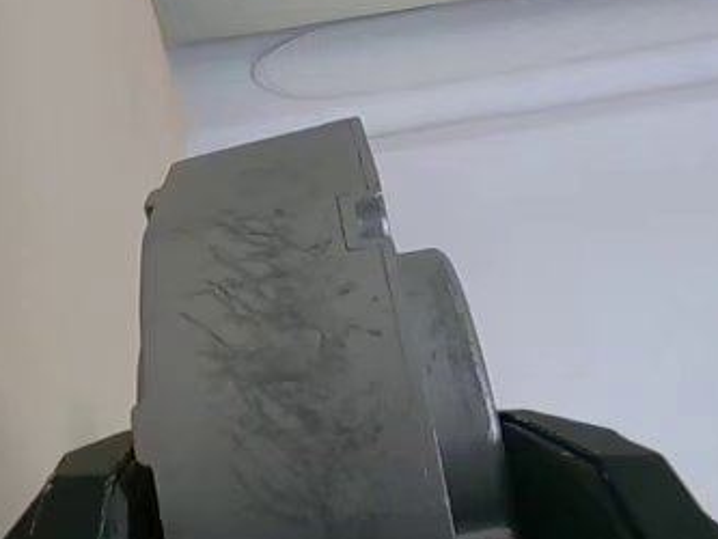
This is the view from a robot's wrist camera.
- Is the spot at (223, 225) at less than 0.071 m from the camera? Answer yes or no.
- No
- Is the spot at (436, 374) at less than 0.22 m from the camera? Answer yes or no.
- Yes
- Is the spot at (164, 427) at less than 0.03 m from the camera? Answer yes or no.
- No
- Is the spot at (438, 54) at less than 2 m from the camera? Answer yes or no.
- Yes
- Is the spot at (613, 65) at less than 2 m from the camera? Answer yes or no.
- Yes
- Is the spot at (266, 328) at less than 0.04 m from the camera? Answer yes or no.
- No
